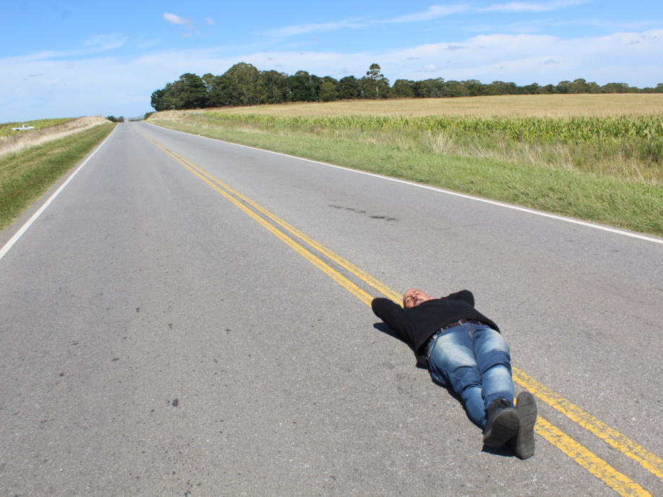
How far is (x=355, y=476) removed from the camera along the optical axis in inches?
101

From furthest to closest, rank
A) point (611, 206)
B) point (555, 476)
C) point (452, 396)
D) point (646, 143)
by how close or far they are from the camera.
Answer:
point (646, 143) > point (611, 206) > point (452, 396) > point (555, 476)

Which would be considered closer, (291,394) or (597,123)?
(291,394)

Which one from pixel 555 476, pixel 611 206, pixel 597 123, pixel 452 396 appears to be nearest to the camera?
pixel 555 476

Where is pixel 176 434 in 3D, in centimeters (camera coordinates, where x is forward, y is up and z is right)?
(295, -107, -89)

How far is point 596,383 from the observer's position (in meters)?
3.29

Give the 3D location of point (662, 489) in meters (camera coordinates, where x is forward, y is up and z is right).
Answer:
(2.41, -1.12, 1.54)

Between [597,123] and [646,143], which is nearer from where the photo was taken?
[646,143]

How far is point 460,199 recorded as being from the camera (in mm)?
9654

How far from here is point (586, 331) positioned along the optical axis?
403 centimetres

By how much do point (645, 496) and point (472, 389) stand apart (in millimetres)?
934

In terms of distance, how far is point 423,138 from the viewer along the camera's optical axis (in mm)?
18661

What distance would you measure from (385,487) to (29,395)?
247 cm

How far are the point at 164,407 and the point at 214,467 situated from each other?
0.71m

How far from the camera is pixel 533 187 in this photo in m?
9.86

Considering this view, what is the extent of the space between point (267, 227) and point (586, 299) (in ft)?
15.3

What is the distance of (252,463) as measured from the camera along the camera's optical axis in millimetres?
2688

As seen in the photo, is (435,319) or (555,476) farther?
(435,319)

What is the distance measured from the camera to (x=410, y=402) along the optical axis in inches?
124

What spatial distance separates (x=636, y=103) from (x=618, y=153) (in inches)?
1808

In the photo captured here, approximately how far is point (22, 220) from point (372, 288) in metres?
7.88

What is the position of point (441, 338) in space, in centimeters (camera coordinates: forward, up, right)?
(341, -60, 73)

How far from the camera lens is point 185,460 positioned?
2729 millimetres
